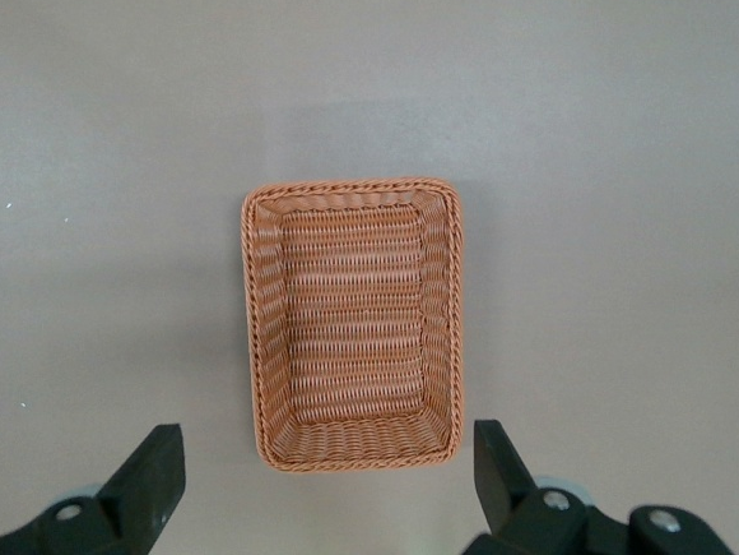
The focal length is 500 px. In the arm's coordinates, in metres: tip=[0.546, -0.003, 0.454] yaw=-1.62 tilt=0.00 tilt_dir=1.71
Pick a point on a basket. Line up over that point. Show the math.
Basket: pixel (352, 262)
Spot straight below the gripper: (351, 257)
Error right in the picture ≈ 0.001 m
Error up in the picture ≈ -0.006 m
Picture right, in the arm's axes = (cos(yaw), sin(yaw)) = (cos(-1.62), sin(-1.62)) = (-0.049, -0.999)
Picture up, in the arm's axes = (-sin(yaw), cos(yaw)) = (0.999, -0.049)
Move = error right · picture right + error up · picture up = 0.001 · (-0.049, -0.999) + (-0.006) · (0.999, -0.049) = (-0.006, -0.001) m
New position = tip + move = (0.546, -0.003) + (-0.006, -0.001) = (0.540, -0.004) m
Distance to move = √((-0.006)² + (-0.001)²) = 0.006 m
Lined up already (within 0.02 m)? 0.006 < 0.02, so yes
